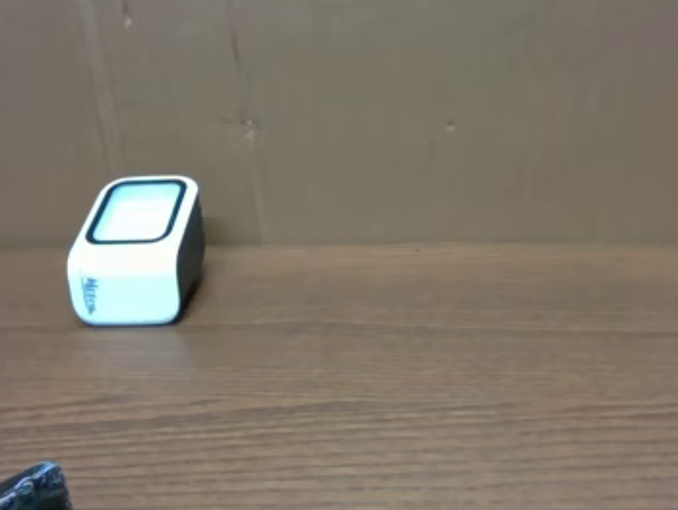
Operator: Exceeds 4.3 cm in width: the small box at pixel (136, 253)? True or false?
Robot: True
